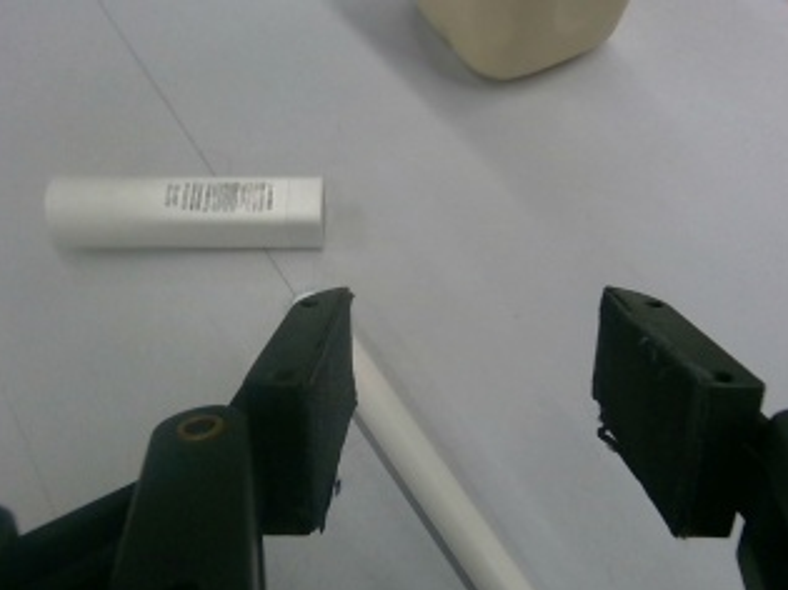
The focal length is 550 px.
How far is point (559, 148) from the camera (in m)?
0.23
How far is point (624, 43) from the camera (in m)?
0.26
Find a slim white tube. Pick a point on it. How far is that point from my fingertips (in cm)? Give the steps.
Where the fingertips would meet: at (469, 331), depth ≈ 11.2 cm
Slim white tube: at (469, 538), depth ≈ 15.2 cm
Ahead = object depth - fingertip depth = 15.2 - 11.2 = 4.0 cm
Right of the fingertips ≈ 0.3 cm
Down from the fingertips ≈ 6.1 cm
Total distance = sqrt(ahead^2 + right^2 + down^2) = sqrt(4.0^2 + 0.3^2 + 6.1^2) = 7.3 cm
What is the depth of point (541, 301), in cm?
19.6
